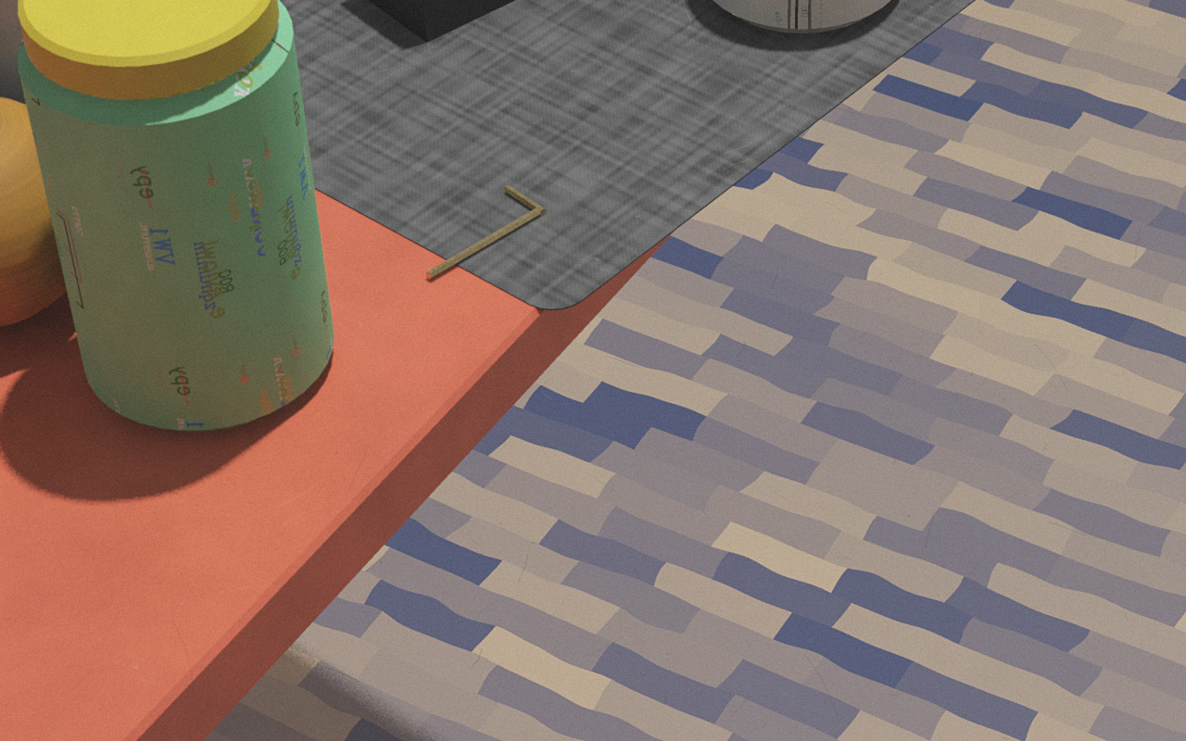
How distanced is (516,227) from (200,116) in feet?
0.57

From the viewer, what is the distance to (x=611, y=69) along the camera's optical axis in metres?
0.99

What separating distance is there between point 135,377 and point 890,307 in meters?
1.30

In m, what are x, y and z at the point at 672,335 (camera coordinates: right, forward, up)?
(0.060, 2.069, 0.026)

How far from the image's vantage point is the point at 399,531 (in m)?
1.92

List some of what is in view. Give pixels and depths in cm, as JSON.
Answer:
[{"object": "hex key", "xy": [494, 235], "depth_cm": 92.0}]

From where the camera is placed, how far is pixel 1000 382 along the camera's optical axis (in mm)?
2014

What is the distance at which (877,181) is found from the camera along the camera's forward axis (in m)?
2.20

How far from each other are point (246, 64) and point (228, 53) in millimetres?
12

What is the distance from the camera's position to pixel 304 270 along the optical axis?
837mm

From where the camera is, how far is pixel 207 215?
0.80 meters

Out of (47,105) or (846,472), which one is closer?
(47,105)

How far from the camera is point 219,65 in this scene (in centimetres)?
77.1

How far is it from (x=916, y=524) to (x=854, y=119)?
0.48 m

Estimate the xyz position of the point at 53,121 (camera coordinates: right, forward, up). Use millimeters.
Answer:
(-155, 783, 71)

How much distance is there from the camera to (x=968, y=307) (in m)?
2.08

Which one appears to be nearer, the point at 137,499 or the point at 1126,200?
the point at 137,499

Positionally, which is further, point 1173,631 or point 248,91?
point 1173,631
